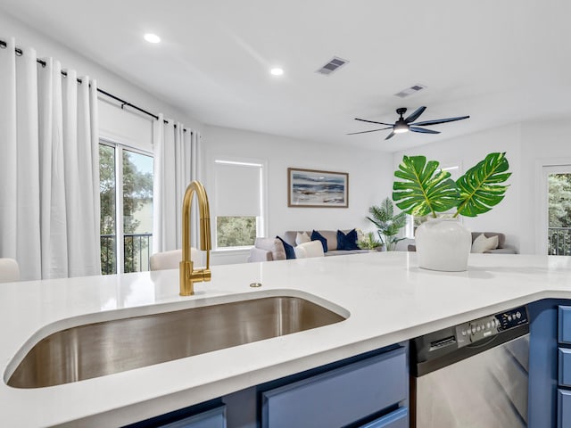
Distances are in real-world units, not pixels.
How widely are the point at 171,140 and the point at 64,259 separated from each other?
2069 millimetres

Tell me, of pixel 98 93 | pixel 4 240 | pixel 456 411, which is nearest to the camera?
pixel 456 411

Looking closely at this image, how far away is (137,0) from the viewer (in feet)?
6.86

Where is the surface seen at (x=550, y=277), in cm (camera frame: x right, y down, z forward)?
(109, 26, 123)

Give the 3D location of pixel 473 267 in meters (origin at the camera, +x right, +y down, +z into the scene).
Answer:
(0.93, 0.27, 1.49)

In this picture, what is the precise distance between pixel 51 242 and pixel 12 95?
110cm

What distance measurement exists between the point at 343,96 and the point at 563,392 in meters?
3.49

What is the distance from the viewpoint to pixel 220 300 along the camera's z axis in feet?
3.20

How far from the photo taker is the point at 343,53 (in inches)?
110

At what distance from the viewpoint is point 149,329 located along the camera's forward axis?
0.88 metres

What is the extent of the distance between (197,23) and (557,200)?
5.58 m

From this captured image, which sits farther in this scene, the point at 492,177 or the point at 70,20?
the point at 70,20

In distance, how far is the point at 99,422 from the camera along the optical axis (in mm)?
409

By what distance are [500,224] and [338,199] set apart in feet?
9.34

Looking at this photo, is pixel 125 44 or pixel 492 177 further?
pixel 125 44

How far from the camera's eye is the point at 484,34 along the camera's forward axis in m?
2.47

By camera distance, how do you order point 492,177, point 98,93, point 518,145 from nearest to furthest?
point 492,177
point 98,93
point 518,145

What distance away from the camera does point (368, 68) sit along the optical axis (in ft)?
10.0

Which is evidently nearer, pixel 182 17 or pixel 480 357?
pixel 480 357

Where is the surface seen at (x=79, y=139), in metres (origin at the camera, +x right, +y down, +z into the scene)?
(-1.84, -0.67, 2.68)

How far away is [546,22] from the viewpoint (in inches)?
92.0

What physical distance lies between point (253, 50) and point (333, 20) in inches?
30.9

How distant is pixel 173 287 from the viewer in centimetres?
107
